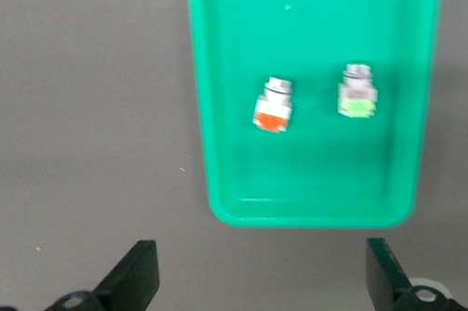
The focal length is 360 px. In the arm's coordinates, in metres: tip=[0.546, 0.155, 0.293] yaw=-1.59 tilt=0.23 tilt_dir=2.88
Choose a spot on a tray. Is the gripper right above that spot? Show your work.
Tray: at (311, 5)
Where the gripper would land: (289, 109)
Gap right in the image ≈ 0.026 m
Gap up in the image ≈ 0.117 m
Image right, in the arm's axes = (cos(yaw), sin(yaw)) = (cos(-1.59), sin(-1.59)) = (-0.019, -1.000)
Image up, in the arm's axes = (-sin(yaw), cos(yaw)) = (1.000, -0.019)
Move = gap right × image right + gap up × image up = 0.026 × (-0.019, -1.000) + 0.117 × (1.000, -0.019) = (0.117, -0.028) m
Target = tip + move = (0.546, 0.155) + (0.117, -0.028) = (0.663, 0.127) m
Length of the move = √(0.117² + (-0.028)²) = 0.120 m
Lined up (within 0.02 m)? 0.120 ≥ 0.02, so no
